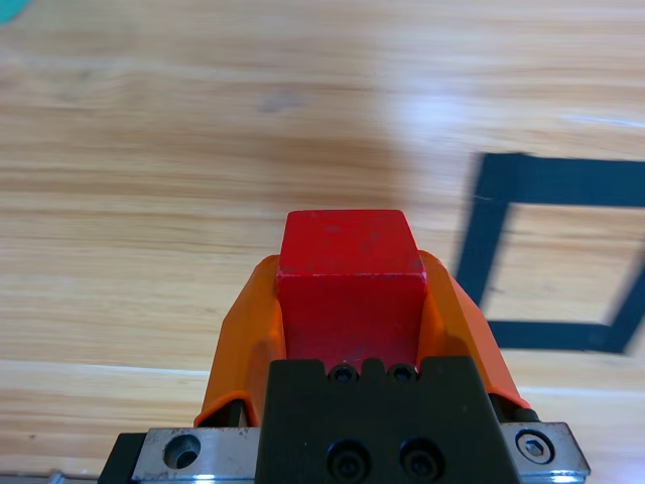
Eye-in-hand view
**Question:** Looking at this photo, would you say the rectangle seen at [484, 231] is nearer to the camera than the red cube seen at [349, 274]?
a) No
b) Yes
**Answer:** a

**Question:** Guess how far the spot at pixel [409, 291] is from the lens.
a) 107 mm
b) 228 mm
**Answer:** a

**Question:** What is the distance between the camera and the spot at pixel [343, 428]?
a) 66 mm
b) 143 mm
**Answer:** a

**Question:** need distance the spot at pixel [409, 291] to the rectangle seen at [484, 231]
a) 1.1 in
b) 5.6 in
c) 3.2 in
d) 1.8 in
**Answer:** c

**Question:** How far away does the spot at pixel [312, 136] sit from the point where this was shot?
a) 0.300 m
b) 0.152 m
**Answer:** b

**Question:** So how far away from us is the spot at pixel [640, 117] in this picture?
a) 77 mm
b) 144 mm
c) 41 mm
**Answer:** b

